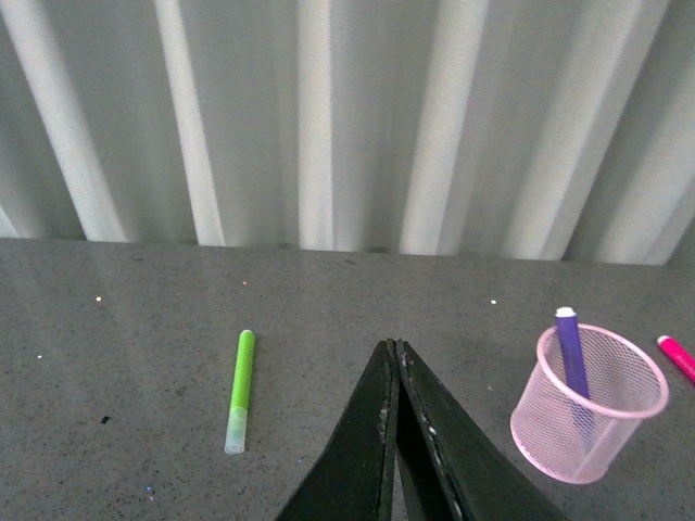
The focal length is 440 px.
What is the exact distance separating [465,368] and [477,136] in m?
0.276

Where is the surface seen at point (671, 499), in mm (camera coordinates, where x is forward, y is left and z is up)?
(341, -257, -185)

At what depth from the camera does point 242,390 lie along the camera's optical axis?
39.3 cm

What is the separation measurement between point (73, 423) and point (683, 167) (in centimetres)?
71.8

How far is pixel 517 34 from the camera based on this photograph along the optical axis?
475 millimetres

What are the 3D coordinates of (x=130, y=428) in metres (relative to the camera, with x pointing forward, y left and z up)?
(0.365, 0.184, -0.137)

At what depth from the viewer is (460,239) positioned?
62.8 cm

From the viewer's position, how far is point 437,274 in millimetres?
583

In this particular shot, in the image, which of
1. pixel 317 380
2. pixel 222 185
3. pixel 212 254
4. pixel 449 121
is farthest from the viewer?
pixel 212 254

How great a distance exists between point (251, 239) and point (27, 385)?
315 mm

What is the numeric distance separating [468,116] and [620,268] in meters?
0.335

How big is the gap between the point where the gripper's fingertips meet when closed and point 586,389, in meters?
0.315

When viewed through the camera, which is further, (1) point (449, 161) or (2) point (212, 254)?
(2) point (212, 254)

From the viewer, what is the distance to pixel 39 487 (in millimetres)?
319

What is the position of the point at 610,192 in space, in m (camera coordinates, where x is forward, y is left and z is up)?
(0.604, -0.370, 0.104)

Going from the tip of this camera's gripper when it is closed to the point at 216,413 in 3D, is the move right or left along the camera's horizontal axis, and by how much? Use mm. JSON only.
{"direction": "left", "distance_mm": 125}

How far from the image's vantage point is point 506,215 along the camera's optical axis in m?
0.629

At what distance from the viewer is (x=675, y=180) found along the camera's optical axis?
1.782 ft

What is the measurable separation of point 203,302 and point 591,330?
0.401 m

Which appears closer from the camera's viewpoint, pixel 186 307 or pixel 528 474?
pixel 528 474

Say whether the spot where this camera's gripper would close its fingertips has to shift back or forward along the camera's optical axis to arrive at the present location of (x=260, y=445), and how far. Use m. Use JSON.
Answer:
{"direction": "forward", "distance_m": 0.257}

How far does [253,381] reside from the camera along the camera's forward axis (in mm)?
415

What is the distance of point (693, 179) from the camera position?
53.9cm

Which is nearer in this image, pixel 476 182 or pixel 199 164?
pixel 199 164

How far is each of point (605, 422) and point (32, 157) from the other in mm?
697

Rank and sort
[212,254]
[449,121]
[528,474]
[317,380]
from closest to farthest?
1. [528,474]
2. [317,380]
3. [449,121]
4. [212,254]

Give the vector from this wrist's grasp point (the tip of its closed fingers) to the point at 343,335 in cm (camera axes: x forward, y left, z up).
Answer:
(37.1, 1.3, -5.4)
